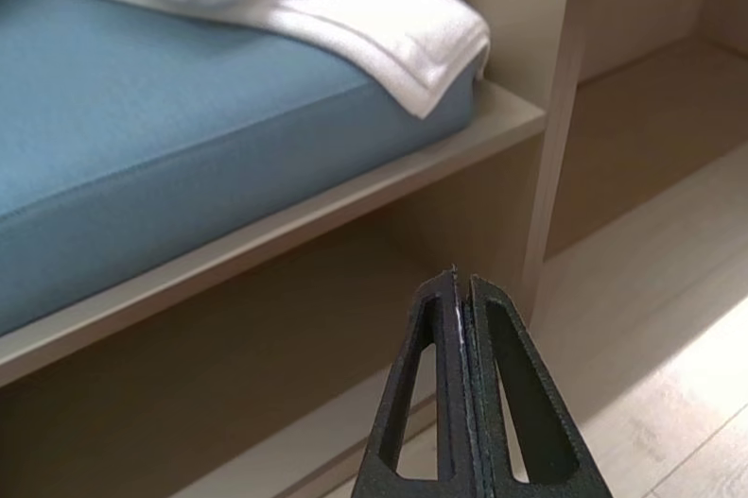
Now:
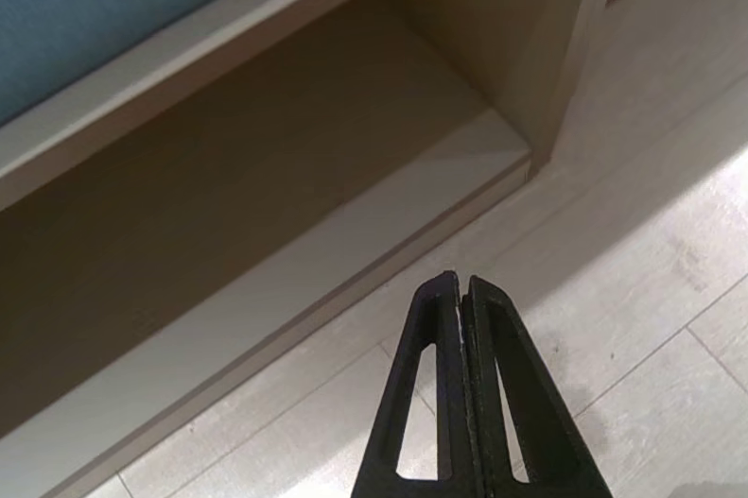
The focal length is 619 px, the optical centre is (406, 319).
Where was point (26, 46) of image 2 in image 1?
[183, 221]
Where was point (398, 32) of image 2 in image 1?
[401, 265]
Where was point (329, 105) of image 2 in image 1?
[346, 313]
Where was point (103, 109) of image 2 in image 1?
[218, 261]
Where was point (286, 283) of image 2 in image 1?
[305, 445]
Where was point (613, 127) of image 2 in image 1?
[573, 335]
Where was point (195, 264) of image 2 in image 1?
[230, 429]
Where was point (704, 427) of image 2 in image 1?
out of view
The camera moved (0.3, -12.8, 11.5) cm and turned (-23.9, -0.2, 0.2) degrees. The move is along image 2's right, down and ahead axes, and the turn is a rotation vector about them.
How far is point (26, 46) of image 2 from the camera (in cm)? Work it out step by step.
Same point in image 1: (183, 221)
Lens distortion: small
Without the rotation = (183, 221) rotated by (23.9, 0.2, -0.2) degrees = (146, -80)
Parallax in y = -80 - 46 = -126 px
Pixels from centre = -80 - 319 = -399 px
Depth = (focal length * move down - pixels from centre * move ahead) / parallax = (619 * (-12.8) - (-399) * 11.5) / (-126) = (-7923.2 - (-4588.5)) / (-126) = -3334.7 / (-126) = 26.5 cm
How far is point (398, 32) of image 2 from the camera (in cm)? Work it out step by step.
Same point in image 1: (401, 265)
Lens distortion: small
Without the rotation = (401, 265) rotated by (23.9, 0.2, -0.2) degrees = (402, -22)
Parallax in y = -22 - 32 = -54 px
Pixels from centre = -22 - 319 = -341 px
Depth = (focal length * move down - pixels from centre * move ahead) / parallax = (619 * (-12.8) - (-341) * 11.5) / (-54) = (-7923.2 - (-3921.5)) / (-54) = -4001.7 / (-54) = 74.1 cm
